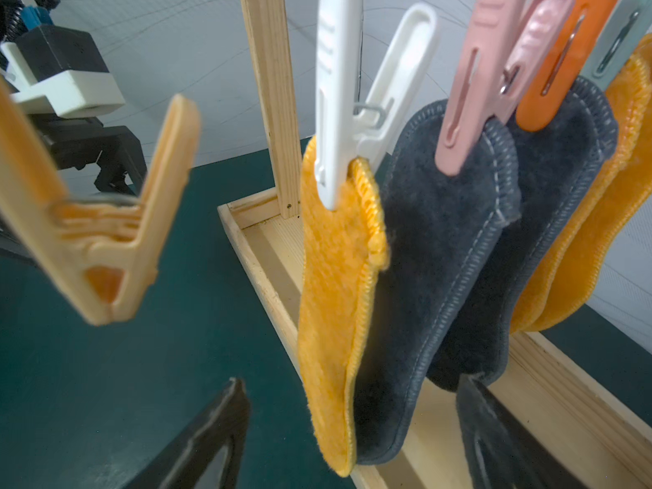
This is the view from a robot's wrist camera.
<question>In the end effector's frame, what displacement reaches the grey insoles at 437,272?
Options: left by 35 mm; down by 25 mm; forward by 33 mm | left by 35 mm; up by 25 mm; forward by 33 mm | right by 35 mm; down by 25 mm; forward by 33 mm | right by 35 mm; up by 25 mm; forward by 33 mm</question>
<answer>right by 35 mm; up by 25 mm; forward by 33 mm</answer>
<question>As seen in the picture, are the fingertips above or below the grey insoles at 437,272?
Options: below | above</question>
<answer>below</answer>
